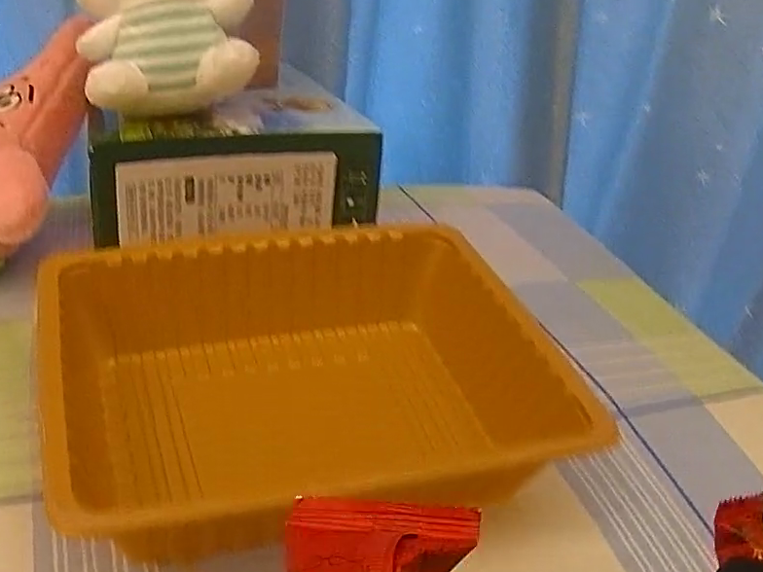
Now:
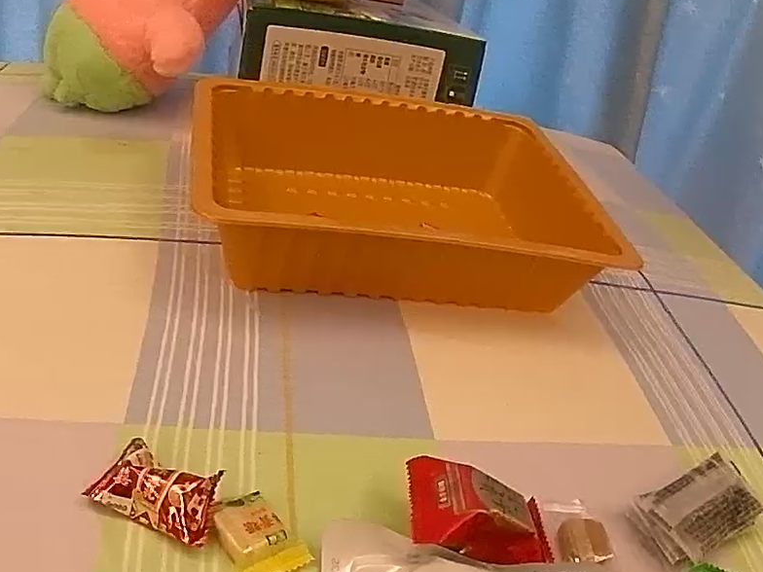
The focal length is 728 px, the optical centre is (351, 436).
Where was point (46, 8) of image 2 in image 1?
out of view
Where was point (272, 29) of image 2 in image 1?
[121, 169]
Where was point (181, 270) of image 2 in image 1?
[62, 544]
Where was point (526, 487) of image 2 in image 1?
out of view
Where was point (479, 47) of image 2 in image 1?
[375, 139]
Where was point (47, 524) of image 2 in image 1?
out of view
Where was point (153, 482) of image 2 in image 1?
out of view
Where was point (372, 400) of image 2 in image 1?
out of view
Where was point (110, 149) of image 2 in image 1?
out of view
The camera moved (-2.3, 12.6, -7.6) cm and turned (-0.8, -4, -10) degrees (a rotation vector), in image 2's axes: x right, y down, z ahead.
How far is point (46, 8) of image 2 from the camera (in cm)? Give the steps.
Match in image 1: out of view, so can't triangulate
Estimated depth ~ 82.3 cm
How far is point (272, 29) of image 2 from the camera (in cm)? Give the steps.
Match in image 1: (121, 169)
Lens distortion: too large to triangulate
Estimated depth ~ 51.7 cm
